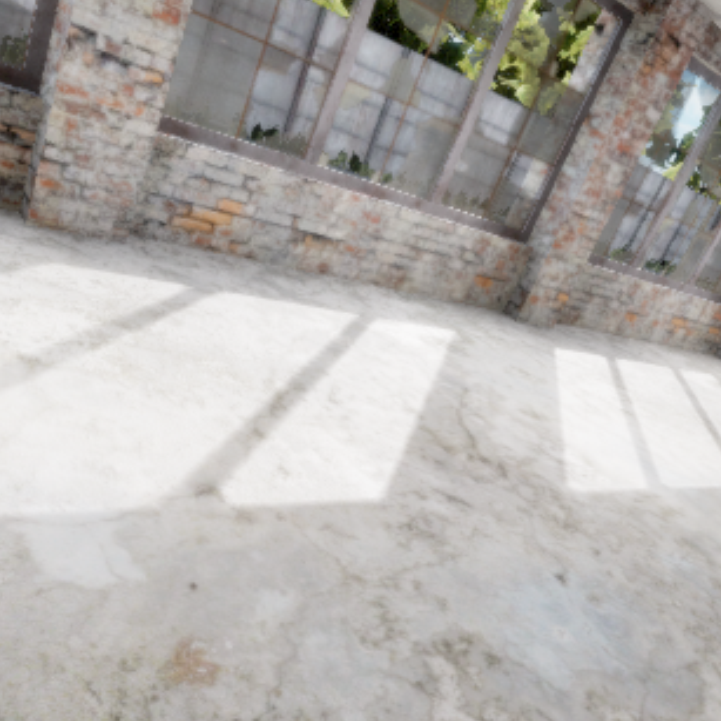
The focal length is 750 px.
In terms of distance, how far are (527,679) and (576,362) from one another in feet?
15.4

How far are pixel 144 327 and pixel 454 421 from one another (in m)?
1.79

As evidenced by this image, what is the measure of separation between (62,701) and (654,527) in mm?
3261

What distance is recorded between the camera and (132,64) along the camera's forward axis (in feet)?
14.9

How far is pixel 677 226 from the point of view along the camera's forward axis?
33.5 meters

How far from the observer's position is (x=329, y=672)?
2190 millimetres

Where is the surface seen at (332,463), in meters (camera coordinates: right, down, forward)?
(-0.11, 0.47, 3.36)

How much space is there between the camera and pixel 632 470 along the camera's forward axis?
4.76 metres

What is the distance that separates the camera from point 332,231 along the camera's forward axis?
6044 mm

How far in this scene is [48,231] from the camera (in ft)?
15.4

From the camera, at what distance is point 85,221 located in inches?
190

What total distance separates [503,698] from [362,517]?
3.08ft

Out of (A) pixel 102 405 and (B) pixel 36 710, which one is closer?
(B) pixel 36 710

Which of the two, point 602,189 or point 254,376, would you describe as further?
point 602,189

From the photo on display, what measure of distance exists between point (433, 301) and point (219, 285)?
2.42 metres

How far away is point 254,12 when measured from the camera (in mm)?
19838

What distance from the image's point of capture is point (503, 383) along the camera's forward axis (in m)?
5.40

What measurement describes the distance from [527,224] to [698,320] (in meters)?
3.75

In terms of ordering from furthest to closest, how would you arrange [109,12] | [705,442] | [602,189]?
[602,189]
[705,442]
[109,12]

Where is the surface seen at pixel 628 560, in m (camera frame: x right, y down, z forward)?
(1.33, 0.99, 3.57)

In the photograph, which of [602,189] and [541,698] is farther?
[602,189]

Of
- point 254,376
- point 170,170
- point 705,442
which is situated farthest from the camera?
point 705,442

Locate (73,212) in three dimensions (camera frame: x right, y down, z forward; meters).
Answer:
(-1.73, -0.88, 4.78)
